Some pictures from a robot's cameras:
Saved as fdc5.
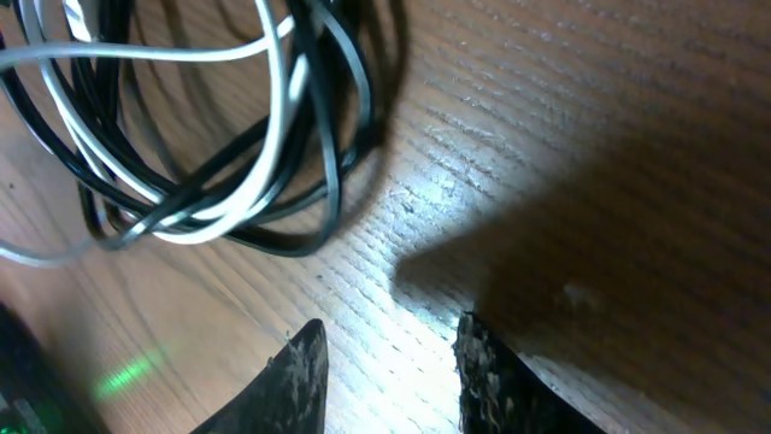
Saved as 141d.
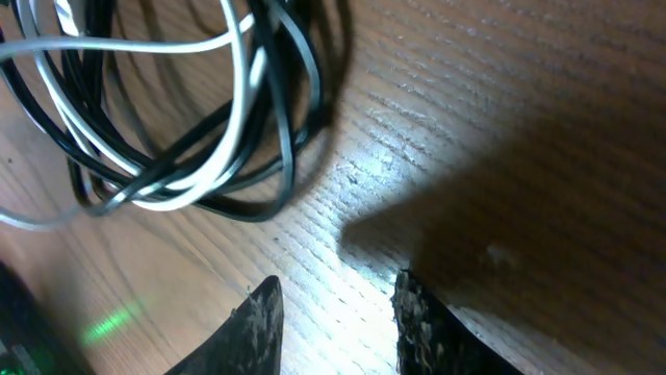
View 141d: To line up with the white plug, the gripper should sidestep left.
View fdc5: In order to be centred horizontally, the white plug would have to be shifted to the right.
